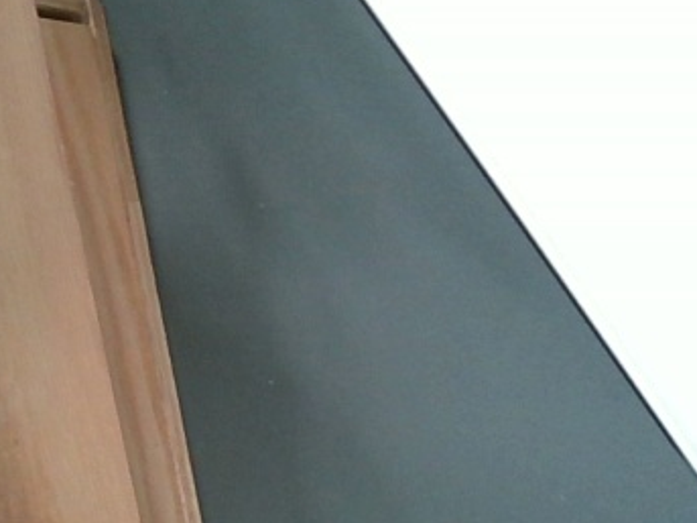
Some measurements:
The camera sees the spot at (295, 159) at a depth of 37 cm.
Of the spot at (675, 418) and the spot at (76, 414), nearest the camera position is the spot at (76, 414).
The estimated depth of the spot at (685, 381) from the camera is 34 cm.
